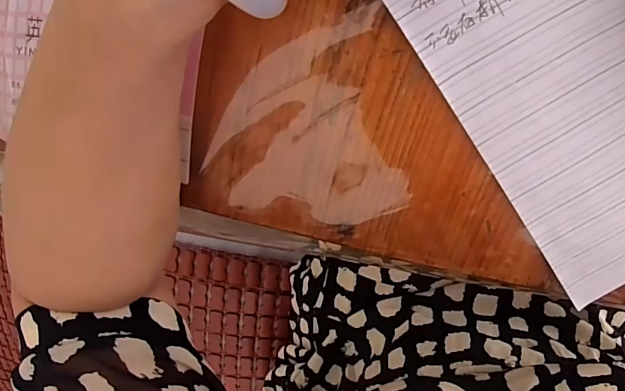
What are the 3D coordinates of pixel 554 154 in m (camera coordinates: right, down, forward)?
(0.098, -0.018, 0.169)

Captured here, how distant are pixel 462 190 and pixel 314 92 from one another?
0.248 feet

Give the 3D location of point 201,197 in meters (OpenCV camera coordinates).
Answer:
(-0.054, 0.000, 0.218)

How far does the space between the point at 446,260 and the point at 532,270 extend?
43mm

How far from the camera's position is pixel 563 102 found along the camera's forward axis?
160 mm

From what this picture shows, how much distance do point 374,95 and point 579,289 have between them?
0.14 metres

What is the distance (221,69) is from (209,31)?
0.056 ft

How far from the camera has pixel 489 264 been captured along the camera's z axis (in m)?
0.20

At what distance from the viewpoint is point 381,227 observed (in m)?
0.20

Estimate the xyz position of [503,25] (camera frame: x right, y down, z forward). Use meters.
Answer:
(0.067, -0.065, 0.153)

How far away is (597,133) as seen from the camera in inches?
6.36

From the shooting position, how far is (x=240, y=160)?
20.5 centimetres

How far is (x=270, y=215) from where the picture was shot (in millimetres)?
215

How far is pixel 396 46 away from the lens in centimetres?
17.0

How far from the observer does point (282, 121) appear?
0.631ft

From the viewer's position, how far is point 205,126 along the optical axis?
7.92 inches
